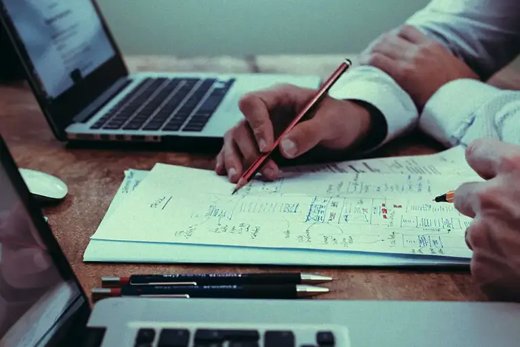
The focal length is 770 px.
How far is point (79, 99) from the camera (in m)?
0.72
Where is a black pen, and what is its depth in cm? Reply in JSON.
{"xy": [214, 292], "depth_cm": 46.1}
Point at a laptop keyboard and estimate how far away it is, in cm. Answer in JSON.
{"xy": [166, 105], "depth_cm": 73.0}
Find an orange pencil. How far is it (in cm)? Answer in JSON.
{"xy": [294, 122], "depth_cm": 60.7}
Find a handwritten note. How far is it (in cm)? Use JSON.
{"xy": [292, 212], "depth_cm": 54.1}
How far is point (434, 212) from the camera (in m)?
0.54
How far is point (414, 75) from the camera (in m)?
0.71
